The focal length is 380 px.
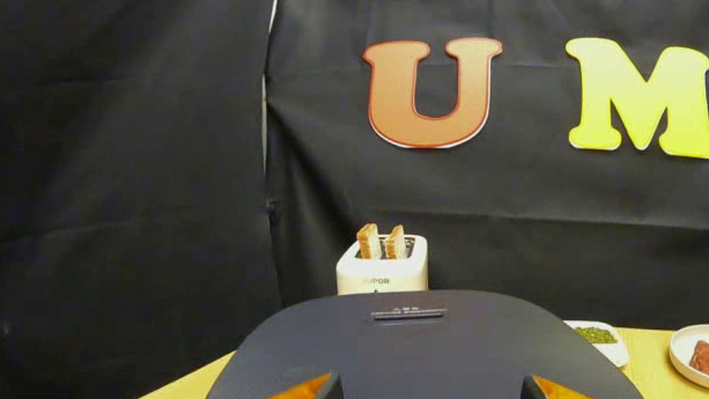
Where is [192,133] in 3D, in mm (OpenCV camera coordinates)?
(-395, -182, 813)

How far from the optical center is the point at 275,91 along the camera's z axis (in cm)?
91.6

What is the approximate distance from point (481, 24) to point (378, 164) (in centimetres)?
44.4

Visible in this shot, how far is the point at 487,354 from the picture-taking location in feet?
0.522

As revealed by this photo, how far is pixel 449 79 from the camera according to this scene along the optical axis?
0.766 meters

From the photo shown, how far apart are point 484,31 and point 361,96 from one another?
1.087 ft

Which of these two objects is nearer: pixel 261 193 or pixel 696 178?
pixel 696 178

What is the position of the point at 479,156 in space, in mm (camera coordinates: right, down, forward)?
(258, -106, 738)

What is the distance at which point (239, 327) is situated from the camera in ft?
2.933

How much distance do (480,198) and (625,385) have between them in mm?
652

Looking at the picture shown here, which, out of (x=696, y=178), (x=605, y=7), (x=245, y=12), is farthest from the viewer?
(x=245, y=12)

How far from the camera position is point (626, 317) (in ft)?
1.962

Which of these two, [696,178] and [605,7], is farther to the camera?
[605,7]

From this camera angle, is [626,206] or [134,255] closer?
[626,206]

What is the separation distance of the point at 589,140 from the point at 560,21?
1.084 feet

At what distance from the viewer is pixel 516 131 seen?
27.80 inches

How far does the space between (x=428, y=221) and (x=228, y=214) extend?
0.484 metres

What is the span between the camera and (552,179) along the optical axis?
0.675 meters

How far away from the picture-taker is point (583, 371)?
128mm

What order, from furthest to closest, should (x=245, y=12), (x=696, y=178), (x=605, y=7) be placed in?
(x=245, y=12) > (x=605, y=7) > (x=696, y=178)

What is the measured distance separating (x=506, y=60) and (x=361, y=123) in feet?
1.191

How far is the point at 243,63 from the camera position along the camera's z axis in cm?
87.3

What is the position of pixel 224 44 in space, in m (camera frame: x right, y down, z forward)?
(-0.356, -0.449, 0.833)
